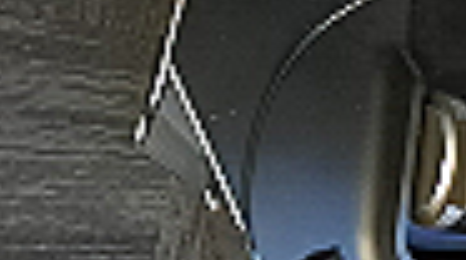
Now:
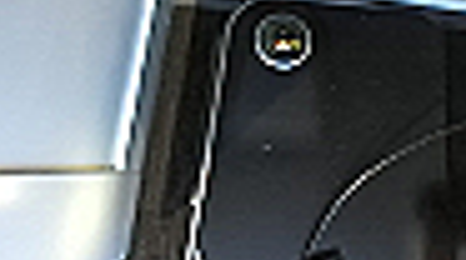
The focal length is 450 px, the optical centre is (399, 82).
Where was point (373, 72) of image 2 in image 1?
out of view
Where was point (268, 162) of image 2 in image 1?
out of view
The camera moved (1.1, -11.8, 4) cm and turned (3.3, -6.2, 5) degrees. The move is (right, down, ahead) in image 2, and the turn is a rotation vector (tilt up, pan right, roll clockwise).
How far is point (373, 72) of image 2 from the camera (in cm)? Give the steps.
Same point in image 1: out of view, so can't triangulate
Depth by eye ≈ 46.9 cm
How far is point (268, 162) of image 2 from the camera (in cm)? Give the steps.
Same point in image 1: out of view, so can't triangulate
Depth by eye ≈ 40.9 cm
